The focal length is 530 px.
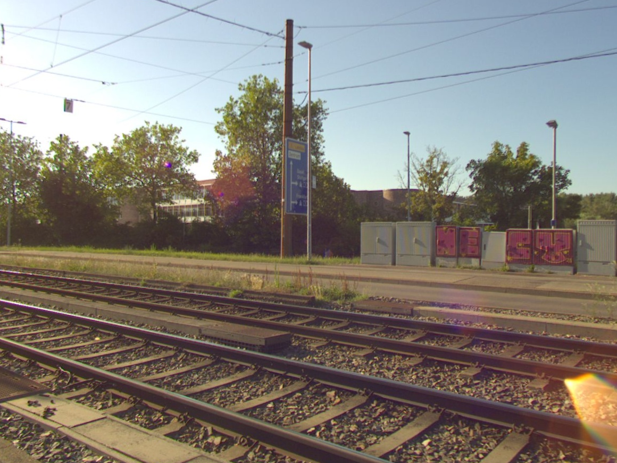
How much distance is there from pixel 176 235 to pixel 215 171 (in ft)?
21.4

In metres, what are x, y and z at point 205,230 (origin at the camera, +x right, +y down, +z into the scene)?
(-9.03, -0.11, 45.87)

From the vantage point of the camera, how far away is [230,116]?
39.8 meters

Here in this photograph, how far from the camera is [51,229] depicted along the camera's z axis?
2137 inches

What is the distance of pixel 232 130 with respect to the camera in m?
42.5

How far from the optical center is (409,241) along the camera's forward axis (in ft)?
66.4

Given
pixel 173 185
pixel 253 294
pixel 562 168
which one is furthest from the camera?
pixel 173 185

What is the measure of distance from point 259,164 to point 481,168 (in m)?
15.7

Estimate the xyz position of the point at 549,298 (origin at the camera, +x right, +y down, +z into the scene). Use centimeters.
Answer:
(536, 146, 1227)

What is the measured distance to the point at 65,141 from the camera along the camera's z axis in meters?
53.6

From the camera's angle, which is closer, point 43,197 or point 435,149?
point 435,149

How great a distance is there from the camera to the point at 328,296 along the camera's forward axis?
435 inches

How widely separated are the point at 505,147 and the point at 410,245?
17.5 metres

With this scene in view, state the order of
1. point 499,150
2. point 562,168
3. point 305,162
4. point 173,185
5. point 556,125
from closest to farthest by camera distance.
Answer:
1. point 556,125
2. point 305,162
3. point 562,168
4. point 499,150
5. point 173,185

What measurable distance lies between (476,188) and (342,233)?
9.57 meters

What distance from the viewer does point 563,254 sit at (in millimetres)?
16958

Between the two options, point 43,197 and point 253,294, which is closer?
point 253,294

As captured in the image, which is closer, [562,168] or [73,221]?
[562,168]

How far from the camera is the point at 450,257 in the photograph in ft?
63.2

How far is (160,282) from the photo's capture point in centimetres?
1328

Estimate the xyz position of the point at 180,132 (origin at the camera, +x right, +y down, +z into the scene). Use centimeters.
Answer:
(-1195, -897, 4842)

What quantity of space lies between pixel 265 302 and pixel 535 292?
6.78 meters

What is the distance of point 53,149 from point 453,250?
45.8 m
